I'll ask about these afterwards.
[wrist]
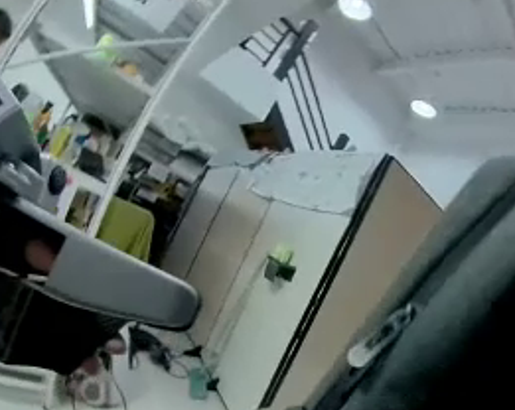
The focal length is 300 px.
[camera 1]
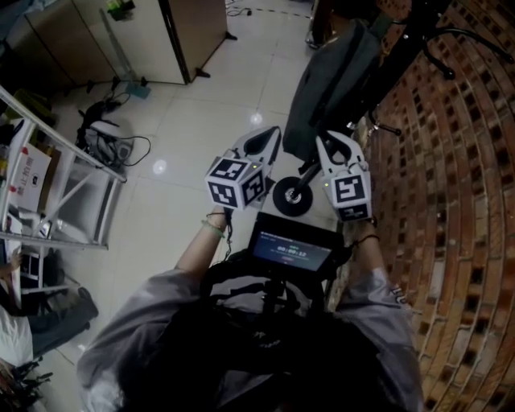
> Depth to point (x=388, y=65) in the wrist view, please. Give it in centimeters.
Maybe 500 cm.
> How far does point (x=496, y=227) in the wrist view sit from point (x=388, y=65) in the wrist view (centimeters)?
Around 593 cm.
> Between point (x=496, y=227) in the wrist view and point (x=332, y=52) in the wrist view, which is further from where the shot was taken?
I'd go with point (x=332, y=52) in the wrist view.
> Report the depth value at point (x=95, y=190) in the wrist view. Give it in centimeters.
109 cm.
